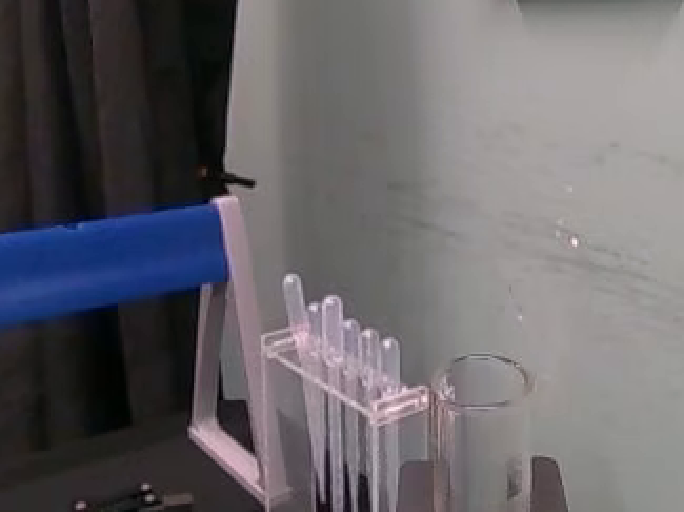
In this picture, how far from the camera is the tube near (483, 466)? Answer in a sentence.
The camera's distance to the tube near (483, 466) comes out to 0.146 m.
How much farther from the viewer is the spot at pixel (85, 355) than the spot at pixel (522, 228)? Use a full sentence.
From the viewpoint, the spot at pixel (85, 355) is farther than the spot at pixel (522, 228) by approximately 0.239 m.
The spot at pixel (470, 138) is how far from the camera? Use a full sentence.
In this image, the depth of the spot at pixel (470, 138) is roughly 1.014 m.
Estimate how far from the lens the spot at pixel (411, 30) is. Use a full sentence.
The distance between the lens and the spot at pixel (411, 30) is 1.081 m.
